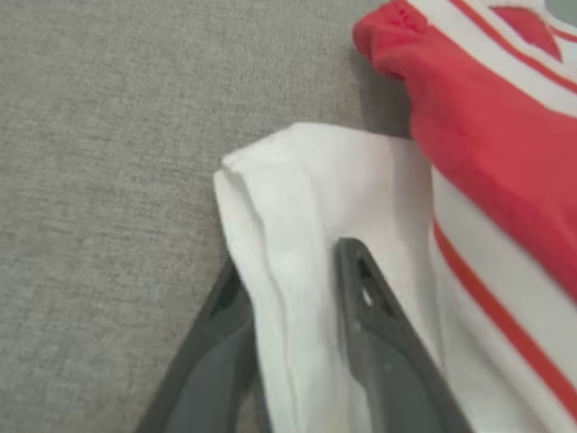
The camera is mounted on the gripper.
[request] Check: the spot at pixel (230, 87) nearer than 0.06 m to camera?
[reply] nope
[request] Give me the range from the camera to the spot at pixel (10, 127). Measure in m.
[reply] Looks like 0.116 m.
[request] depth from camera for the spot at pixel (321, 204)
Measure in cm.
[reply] It's 10.5 cm away.
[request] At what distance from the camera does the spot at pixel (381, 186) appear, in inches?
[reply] Estimated at 4.4 in.
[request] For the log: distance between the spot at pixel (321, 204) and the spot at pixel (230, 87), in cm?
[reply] Looks like 5.6 cm.
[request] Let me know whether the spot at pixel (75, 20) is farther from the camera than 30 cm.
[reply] nope
